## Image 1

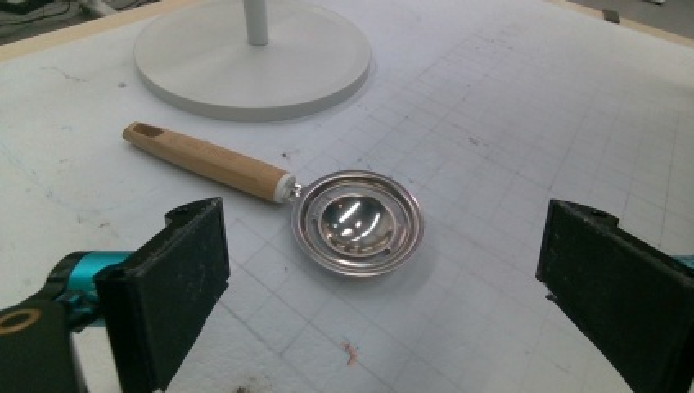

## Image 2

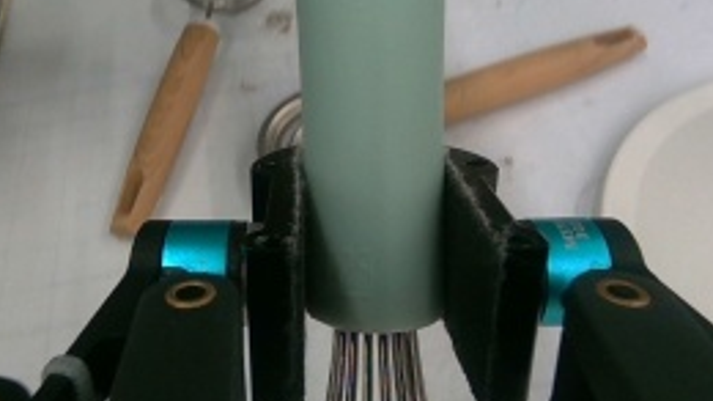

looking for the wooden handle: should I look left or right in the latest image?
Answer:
left
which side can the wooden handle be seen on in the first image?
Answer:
left
